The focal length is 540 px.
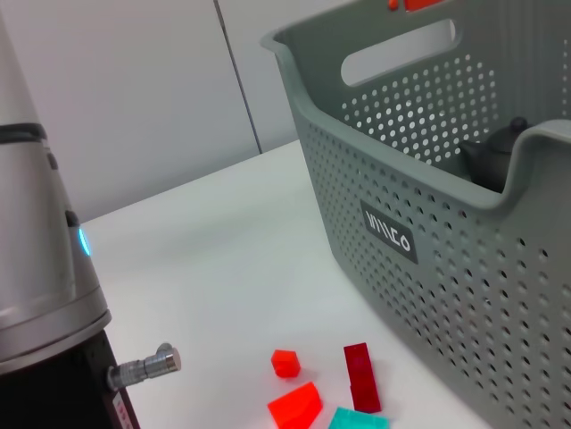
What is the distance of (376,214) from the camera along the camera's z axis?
30.6 cm

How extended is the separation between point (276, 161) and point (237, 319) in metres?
0.302

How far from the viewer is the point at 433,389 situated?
1.082ft

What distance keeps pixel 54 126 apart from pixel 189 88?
166 mm

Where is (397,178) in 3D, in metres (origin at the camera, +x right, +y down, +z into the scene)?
(0.051, -0.019, 0.260)

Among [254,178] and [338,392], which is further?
[254,178]

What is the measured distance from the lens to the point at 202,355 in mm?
410

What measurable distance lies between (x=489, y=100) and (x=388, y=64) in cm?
29.1

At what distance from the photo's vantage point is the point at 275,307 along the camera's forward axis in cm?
43.7

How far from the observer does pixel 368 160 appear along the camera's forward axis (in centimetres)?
28.0

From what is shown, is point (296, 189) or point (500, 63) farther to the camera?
point (296, 189)

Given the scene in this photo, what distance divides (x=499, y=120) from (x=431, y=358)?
276 millimetres

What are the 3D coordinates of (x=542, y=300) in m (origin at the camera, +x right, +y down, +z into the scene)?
(0.096, 0.032, 0.208)

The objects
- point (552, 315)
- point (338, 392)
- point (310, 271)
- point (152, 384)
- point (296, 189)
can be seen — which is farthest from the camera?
point (296, 189)

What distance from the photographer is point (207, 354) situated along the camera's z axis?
41.0 centimetres

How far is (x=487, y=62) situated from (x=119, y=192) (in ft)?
1.537

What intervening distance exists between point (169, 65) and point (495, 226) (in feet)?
1.780

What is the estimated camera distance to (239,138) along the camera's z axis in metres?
0.731

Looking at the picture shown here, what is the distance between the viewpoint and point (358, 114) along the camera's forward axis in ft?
1.503

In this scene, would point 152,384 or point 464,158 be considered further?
point 464,158

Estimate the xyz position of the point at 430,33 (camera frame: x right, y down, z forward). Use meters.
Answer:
(0.196, -0.259, 0.766)

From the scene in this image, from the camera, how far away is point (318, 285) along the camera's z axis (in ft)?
1.465

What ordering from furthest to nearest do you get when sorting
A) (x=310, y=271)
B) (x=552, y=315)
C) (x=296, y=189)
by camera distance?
(x=296, y=189)
(x=310, y=271)
(x=552, y=315)
